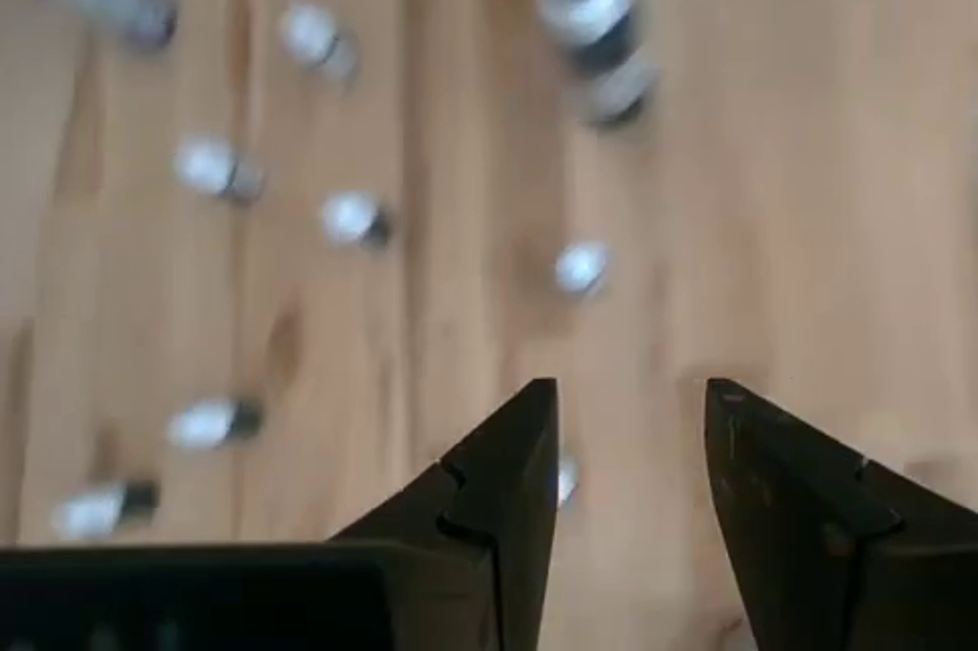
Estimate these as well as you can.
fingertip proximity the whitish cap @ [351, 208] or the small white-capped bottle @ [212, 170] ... The whitish cap.
